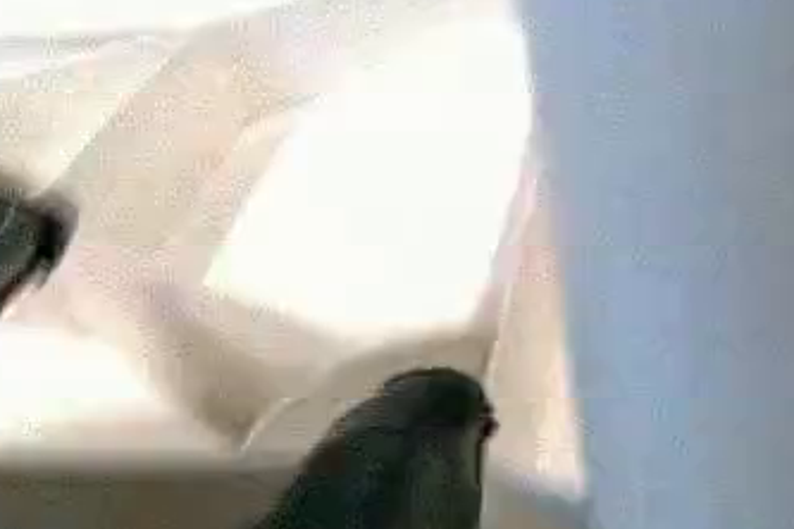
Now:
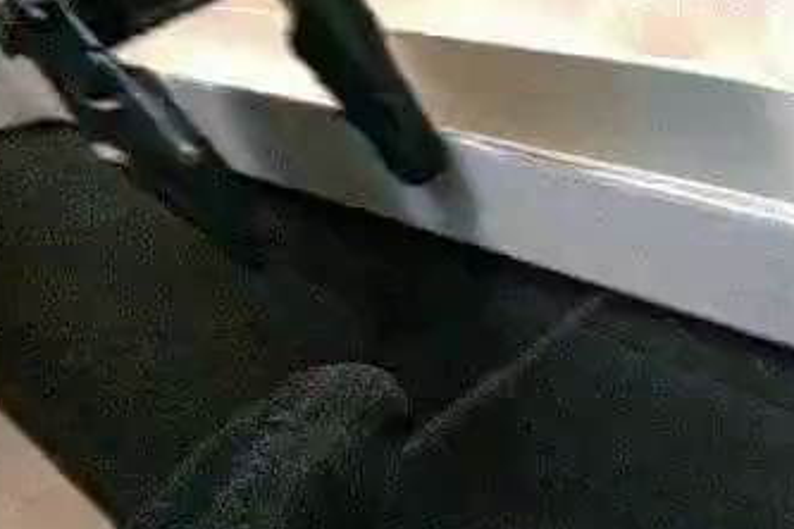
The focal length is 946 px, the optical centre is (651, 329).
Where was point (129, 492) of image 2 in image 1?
out of view
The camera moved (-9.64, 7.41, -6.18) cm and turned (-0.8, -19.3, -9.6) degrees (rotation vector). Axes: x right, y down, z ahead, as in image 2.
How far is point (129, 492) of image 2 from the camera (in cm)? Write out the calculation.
In image 1: out of view, so can't triangulate
Depth by eye ~ 26.0 cm
